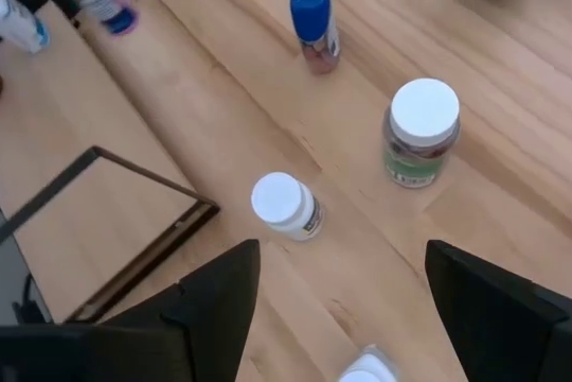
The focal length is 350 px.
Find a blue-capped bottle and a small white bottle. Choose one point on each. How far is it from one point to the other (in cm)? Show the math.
Blue-capped bottle: pixel (318, 58), depth ≈ 38.7 cm
Small white bottle: pixel (287, 207), depth ≈ 28.3 cm
Offset across the image ≈ 16.5 cm
Depth offset = 38.7 - 28.3 = 10.4 cm
Straight-line distance = √(offset across the image² + depth offset²) = √(16.5² + 10.4²) = 19.5 cm
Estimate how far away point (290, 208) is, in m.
0.283
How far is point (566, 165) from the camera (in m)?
0.337
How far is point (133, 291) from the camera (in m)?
0.393
